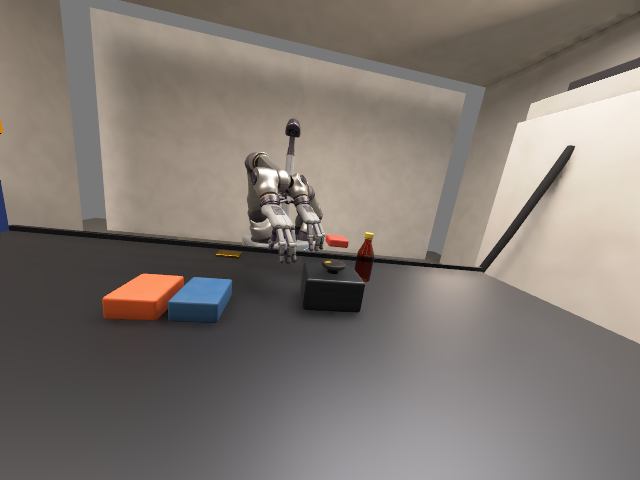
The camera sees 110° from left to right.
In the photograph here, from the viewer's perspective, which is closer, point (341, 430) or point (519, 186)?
point (341, 430)

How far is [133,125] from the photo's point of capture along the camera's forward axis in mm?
3537

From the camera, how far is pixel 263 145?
12.637 ft

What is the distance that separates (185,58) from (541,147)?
454.3 centimetres

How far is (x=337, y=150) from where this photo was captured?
4.031 metres

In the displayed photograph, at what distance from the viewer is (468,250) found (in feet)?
12.111

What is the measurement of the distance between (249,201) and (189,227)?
3.454m

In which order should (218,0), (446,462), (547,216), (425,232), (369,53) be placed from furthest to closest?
(425,232), (369,53), (218,0), (547,216), (446,462)

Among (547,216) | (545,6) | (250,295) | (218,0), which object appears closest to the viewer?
(250,295)

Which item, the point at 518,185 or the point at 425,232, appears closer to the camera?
the point at 518,185

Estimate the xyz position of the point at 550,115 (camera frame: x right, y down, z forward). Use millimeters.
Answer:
(1316, -711, 1279)

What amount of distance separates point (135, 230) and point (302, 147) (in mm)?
3254

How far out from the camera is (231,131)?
3.737 metres

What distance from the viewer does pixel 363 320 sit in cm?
58.0

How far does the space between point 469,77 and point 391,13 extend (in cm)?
181.7

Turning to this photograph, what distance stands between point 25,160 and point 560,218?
4908 millimetres

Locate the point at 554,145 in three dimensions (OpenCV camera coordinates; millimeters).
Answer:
(1303, -525, 1245)

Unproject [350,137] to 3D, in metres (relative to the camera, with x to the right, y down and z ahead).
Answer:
(0.545, -1.833, 4.008)

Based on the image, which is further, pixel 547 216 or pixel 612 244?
pixel 547 216

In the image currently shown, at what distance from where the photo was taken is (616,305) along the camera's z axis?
0.959m

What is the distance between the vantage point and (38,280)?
0.560 metres

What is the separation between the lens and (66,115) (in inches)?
117.02

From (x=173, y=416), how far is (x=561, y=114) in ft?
6.567
